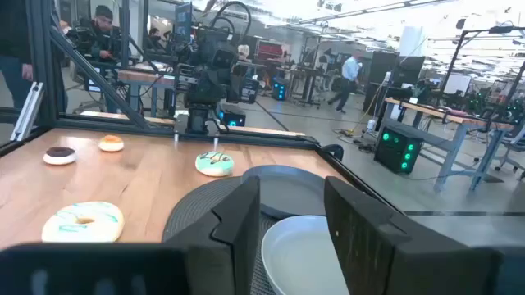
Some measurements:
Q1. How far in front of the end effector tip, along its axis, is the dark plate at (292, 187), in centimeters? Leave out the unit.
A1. 39.1

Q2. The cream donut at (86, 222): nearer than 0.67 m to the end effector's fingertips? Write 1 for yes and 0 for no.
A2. 1

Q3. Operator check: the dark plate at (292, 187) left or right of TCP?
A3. right

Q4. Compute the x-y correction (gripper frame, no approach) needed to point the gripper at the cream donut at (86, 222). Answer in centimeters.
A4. left 22.3, then down 14.2

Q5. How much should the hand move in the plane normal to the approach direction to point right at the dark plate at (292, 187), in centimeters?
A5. right 5.1, then down 21.6

